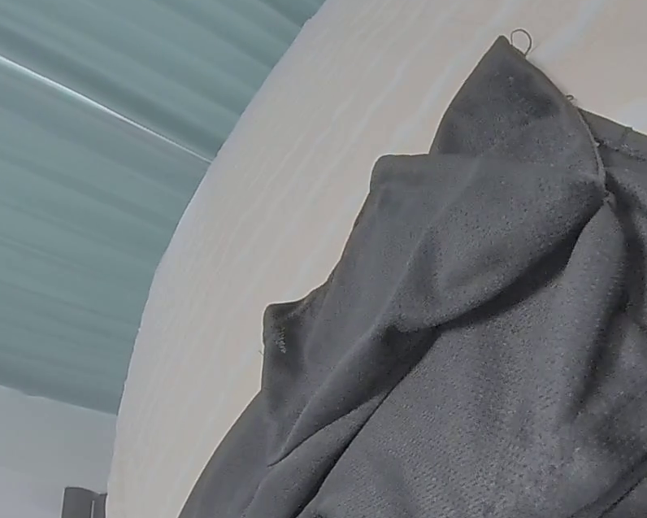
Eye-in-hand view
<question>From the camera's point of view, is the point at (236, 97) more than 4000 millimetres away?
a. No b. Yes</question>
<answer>a</answer>
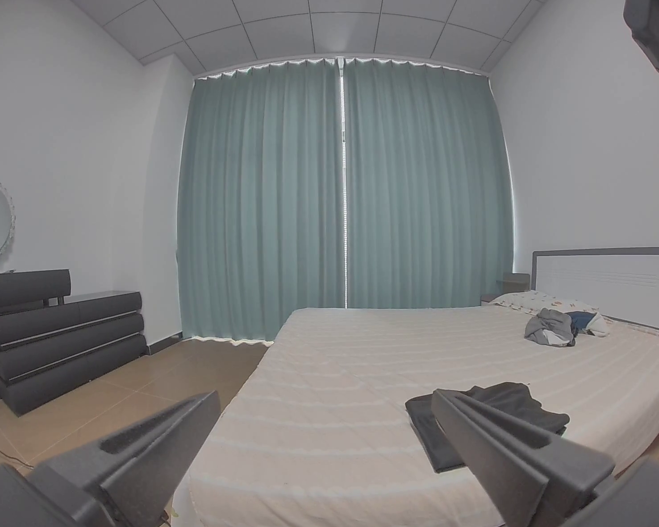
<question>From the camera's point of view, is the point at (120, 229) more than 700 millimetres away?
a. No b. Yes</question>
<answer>b</answer>
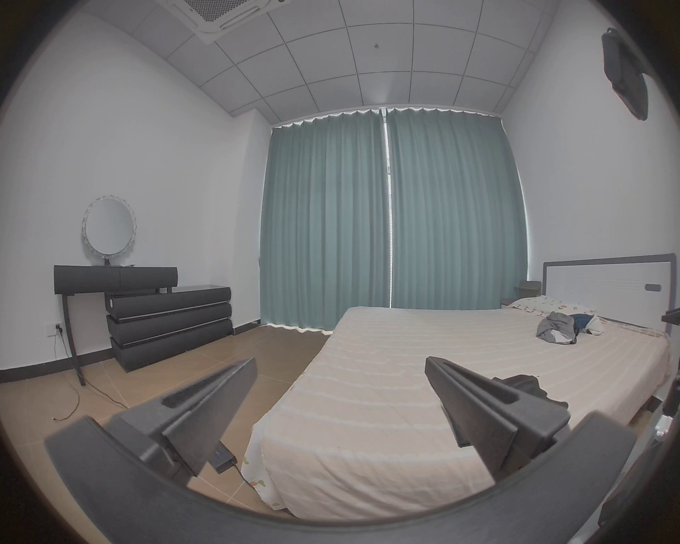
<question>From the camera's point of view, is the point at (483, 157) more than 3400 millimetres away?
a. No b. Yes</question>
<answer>a</answer>
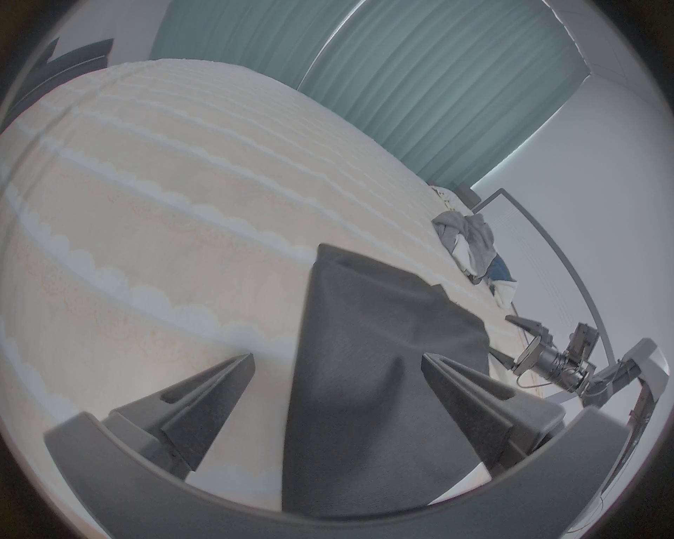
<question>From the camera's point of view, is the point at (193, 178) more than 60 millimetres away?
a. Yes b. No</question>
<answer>a</answer>
